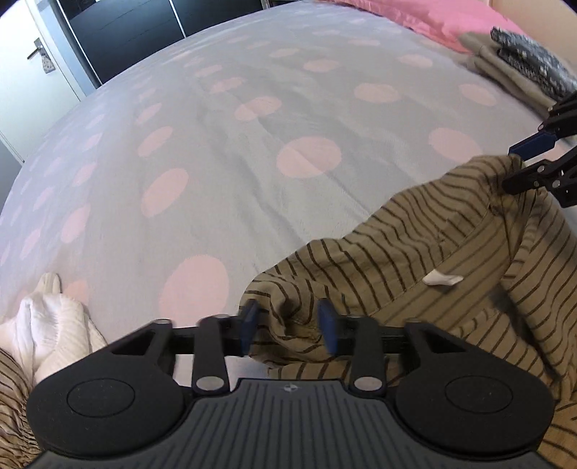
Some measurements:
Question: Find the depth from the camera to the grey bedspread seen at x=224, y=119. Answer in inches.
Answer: 14.3 inches.

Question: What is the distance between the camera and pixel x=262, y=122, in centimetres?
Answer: 33.9 centimetres.

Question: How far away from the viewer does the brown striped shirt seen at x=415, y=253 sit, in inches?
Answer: 6.8 inches.

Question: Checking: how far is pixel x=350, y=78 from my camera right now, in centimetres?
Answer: 38.1 centimetres.

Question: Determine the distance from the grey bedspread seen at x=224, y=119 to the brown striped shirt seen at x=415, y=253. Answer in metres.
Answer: 0.326 metres.

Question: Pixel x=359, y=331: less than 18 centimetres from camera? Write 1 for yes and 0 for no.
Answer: 1

